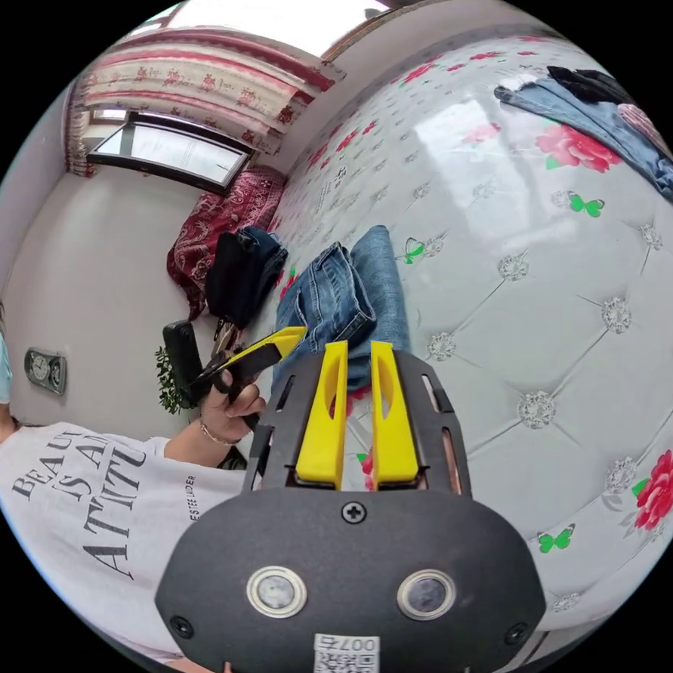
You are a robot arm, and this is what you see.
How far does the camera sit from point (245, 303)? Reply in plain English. Judging by eye, point (245, 303) is 86.0 centimeters from the camera.
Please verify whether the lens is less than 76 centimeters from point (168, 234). no
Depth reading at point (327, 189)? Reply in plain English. The camera sees point (327, 189) at a depth of 69.3 centimeters.
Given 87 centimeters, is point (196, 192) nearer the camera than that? no
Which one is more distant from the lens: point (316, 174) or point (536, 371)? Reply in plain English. Of point (316, 174) and point (536, 371), the one sitting further away is point (316, 174).
